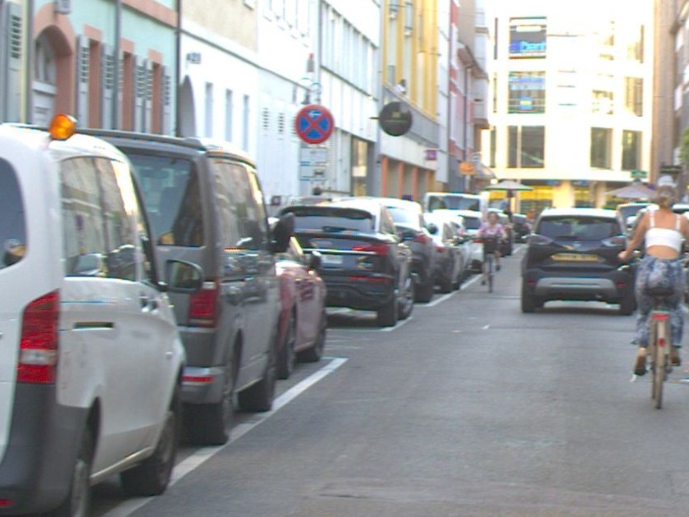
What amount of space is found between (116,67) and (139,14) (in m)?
1.24

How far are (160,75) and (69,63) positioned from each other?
5031mm

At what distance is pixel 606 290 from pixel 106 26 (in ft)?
36.3

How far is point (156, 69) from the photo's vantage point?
3753 cm

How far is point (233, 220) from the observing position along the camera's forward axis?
17703 millimetres

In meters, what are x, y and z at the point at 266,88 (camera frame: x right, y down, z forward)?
(-1.37, -2.99, 49.75)

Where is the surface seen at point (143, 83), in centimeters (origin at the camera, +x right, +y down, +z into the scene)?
(-254, -220, 3566)

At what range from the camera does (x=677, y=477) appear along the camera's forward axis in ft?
55.6

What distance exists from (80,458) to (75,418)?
16 cm

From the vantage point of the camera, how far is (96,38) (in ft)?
108

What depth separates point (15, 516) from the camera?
36.3 feet

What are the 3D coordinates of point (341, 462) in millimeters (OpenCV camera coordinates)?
(-19, 1278, 17750)

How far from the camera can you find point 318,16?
59606 millimetres

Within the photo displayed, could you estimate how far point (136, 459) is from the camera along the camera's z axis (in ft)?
42.7

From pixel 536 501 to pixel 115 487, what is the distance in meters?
3.71

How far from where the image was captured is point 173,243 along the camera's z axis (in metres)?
14.6

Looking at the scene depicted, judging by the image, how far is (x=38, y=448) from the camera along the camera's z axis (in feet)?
36.4
